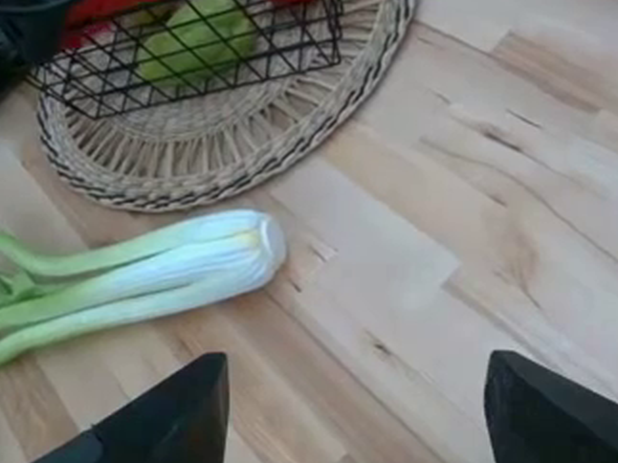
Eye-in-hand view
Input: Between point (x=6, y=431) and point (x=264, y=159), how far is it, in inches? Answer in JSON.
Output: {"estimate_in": 11.3}
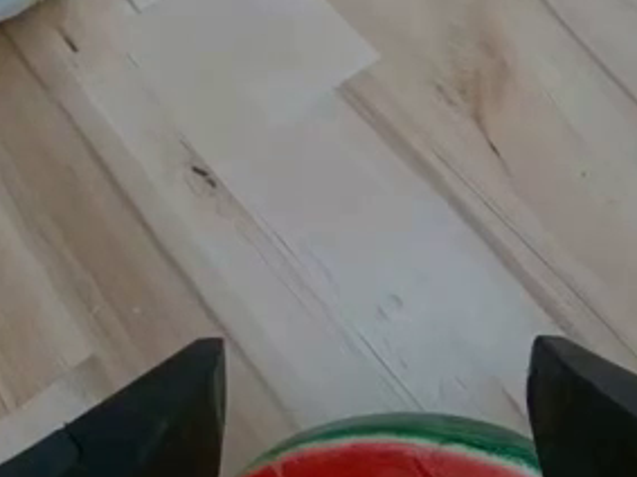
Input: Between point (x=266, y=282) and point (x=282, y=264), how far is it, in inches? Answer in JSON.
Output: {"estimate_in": 0.3}
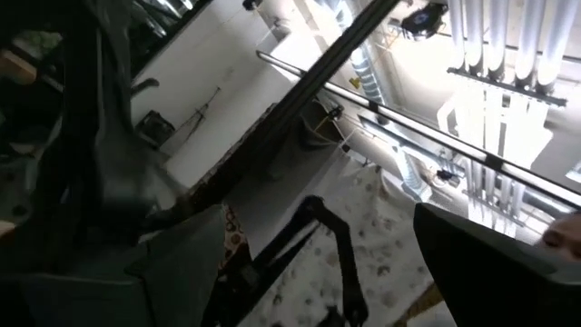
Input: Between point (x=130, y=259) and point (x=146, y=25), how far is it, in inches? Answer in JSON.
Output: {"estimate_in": 193.6}
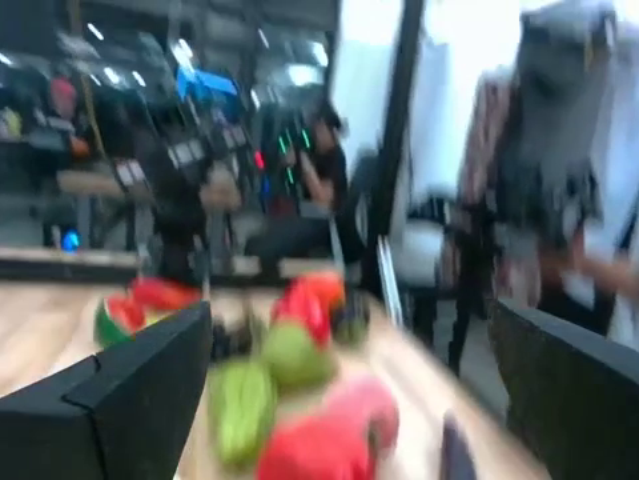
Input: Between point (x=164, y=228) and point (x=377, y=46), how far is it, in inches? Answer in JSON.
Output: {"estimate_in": 175.0}
